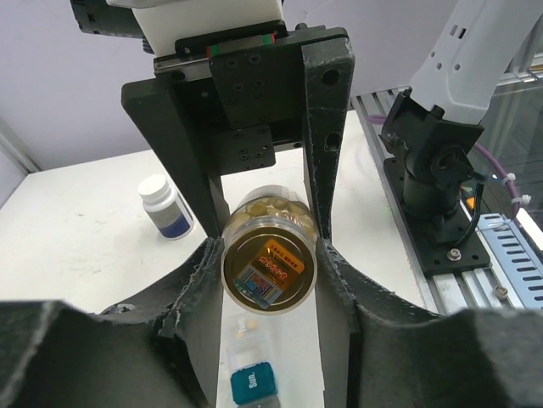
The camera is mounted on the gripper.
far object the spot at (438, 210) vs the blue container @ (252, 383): the spot at (438, 210)
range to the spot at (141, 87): 13.9 cm
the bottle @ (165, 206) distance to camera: 43.5 cm
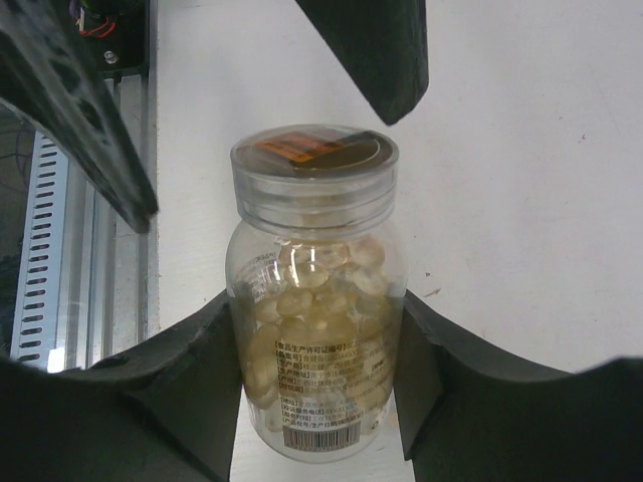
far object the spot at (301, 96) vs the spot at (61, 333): the spot at (301, 96)
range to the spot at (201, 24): 43.4 cm
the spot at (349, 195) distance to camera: 7.7 cm
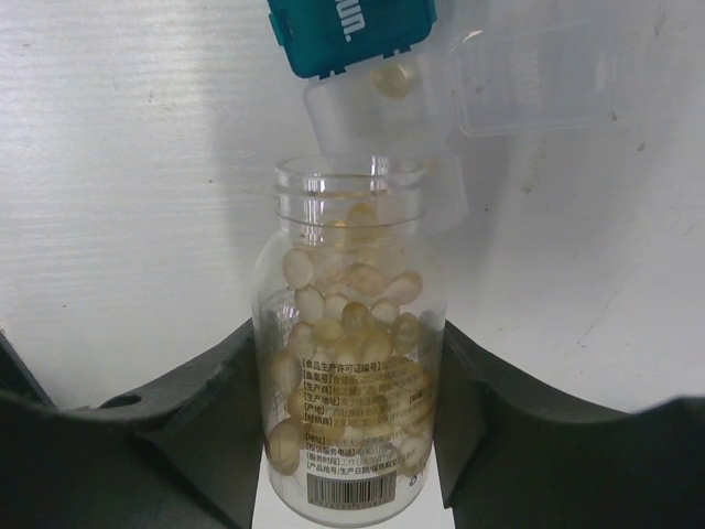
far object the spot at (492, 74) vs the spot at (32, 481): the spot at (492, 74)
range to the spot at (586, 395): 22.2 cm
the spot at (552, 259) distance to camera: 17.4 cm
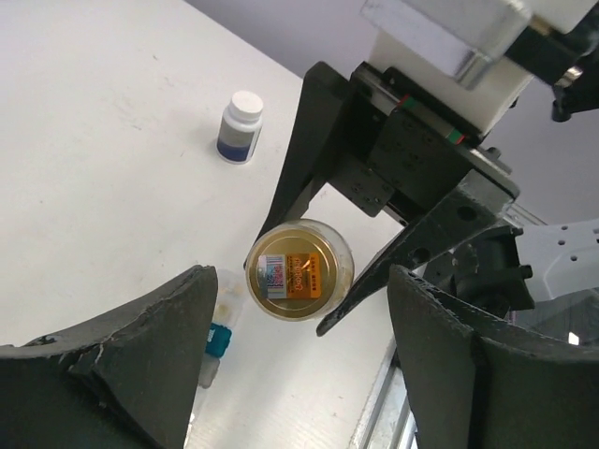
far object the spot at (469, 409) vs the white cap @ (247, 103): the white cap @ (247, 103)
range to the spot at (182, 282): 11.8 cm
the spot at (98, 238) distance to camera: 38.0 cm
